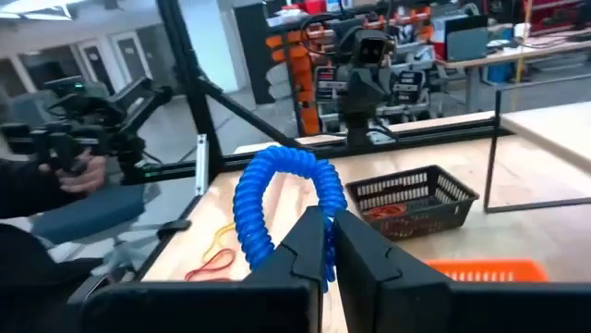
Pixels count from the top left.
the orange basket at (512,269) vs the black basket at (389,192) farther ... black basket
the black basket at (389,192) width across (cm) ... 16
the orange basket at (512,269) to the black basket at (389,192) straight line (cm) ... 22
